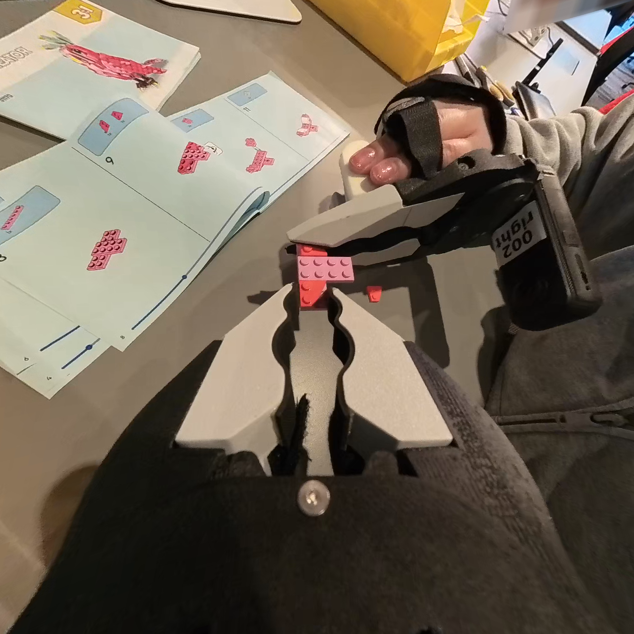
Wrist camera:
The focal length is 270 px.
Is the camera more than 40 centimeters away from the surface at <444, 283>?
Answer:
No.
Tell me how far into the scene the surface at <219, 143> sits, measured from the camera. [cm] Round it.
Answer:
26 centimeters.
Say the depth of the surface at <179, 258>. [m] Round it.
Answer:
0.20 meters.
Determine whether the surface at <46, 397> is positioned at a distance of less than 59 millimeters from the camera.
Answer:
No.
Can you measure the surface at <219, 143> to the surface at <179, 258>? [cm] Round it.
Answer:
14 centimeters.
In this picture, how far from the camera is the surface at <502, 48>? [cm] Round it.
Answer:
76 centimeters.
